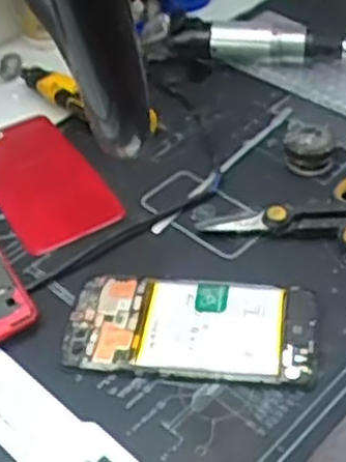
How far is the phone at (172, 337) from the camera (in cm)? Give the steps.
Edges: (68, 319), (315, 340)
Actual size parallel to the image plane ≈ 15.1 cm
Size in pixels = √((315 - 68)² + (340 - 319)²) = 248 px
Focal length ≈ 750 px
Distance = focal length · actual size / size in pixels = 750 · 15.1 / 248 = 45.7 cm
